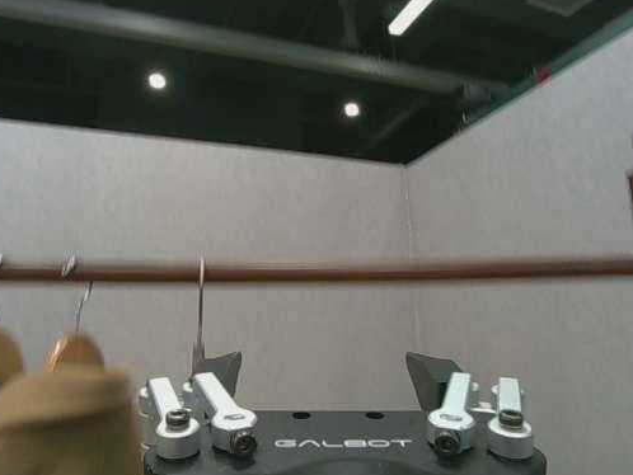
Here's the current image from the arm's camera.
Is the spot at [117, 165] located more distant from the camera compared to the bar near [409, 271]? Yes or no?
Yes.
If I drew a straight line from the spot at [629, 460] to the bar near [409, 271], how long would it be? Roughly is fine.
Approximately 1.0 m.
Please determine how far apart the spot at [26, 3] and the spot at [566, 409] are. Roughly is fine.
Around 3.8 m.
